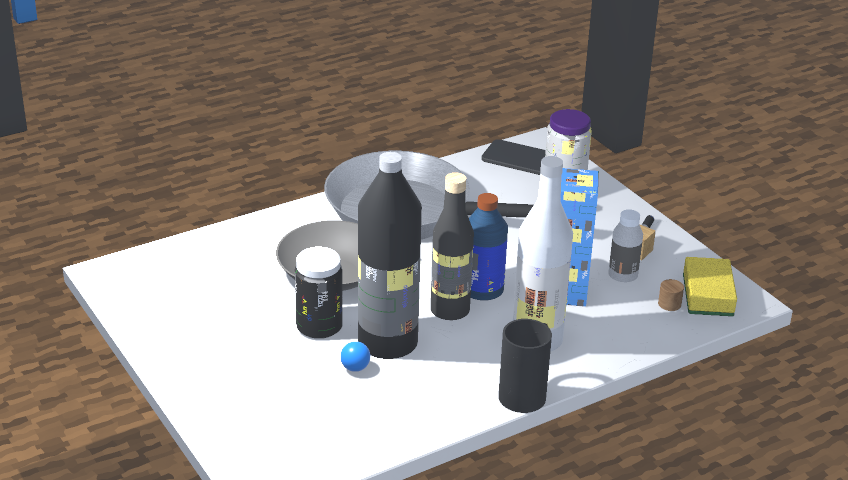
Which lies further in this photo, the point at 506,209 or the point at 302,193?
the point at 302,193

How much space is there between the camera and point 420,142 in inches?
153.22

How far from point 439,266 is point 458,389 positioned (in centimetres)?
19.4

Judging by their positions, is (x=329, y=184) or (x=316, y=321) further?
(x=329, y=184)

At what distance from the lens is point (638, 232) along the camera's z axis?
89.08 inches

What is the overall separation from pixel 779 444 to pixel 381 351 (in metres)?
1.143

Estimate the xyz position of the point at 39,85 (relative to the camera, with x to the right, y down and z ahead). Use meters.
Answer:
(-1.068, -0.429, 4.102)

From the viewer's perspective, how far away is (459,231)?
6.984ft

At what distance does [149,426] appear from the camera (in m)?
2.929

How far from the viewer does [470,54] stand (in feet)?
14.198

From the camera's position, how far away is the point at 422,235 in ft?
7.792

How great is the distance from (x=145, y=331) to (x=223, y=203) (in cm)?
147.2

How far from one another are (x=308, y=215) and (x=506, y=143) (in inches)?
16.27

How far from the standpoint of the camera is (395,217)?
1998mm

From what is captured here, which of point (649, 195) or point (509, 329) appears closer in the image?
point (509, 329)

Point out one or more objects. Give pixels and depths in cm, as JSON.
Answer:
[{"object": "cylinder", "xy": [671, 295], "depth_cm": 222.5}, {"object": "bottle", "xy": [452, 254], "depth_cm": 214.2}]

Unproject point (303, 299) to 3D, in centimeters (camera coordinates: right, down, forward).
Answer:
(-17.3, 8.6, 212.5)

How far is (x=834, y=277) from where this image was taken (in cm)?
342.0
